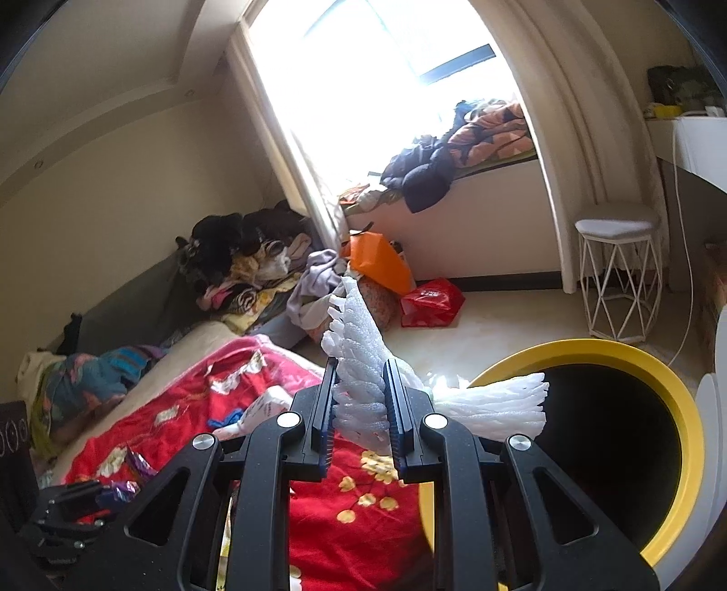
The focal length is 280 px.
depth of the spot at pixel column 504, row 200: 113.2 cm
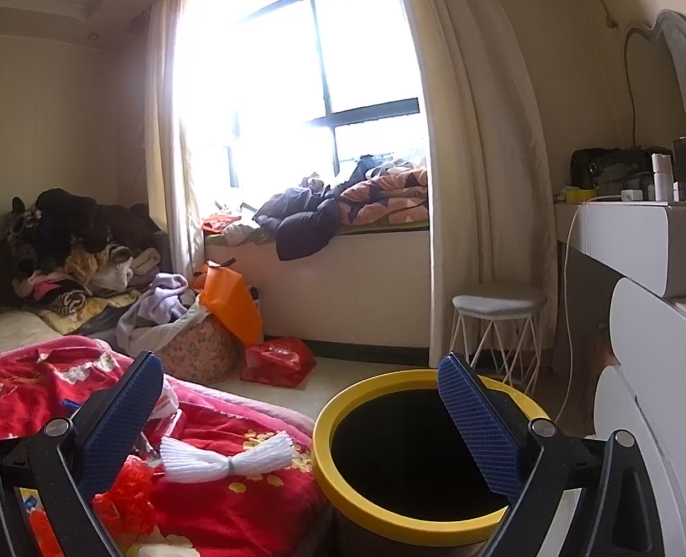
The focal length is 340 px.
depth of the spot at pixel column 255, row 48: 229.8 cm
